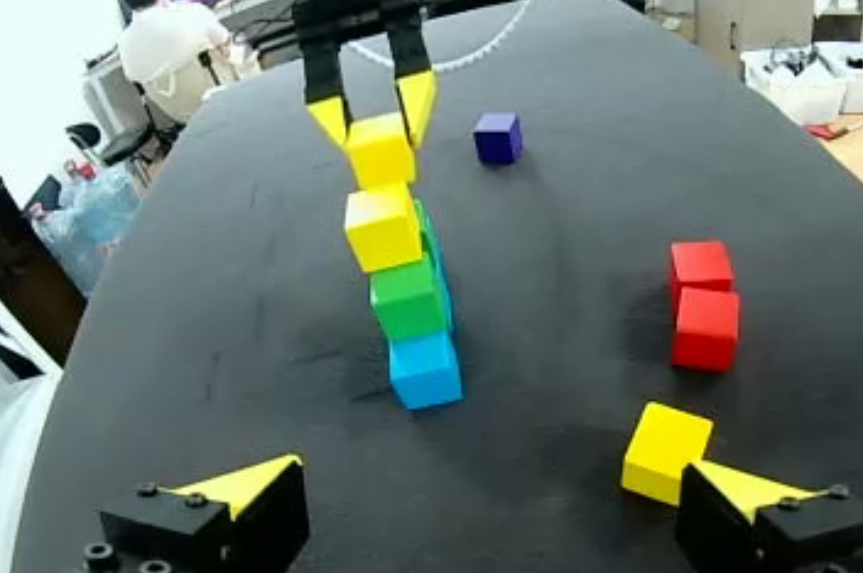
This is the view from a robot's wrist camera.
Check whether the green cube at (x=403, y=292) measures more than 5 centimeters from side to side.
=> nope
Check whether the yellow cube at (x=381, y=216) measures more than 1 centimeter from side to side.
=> yep
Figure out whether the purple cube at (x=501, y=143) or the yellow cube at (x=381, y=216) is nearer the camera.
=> yellow cube
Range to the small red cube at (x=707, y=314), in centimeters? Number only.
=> 23.9
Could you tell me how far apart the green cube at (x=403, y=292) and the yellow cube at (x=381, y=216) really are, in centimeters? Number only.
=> 3.7
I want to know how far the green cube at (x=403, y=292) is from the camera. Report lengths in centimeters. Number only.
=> 24.1
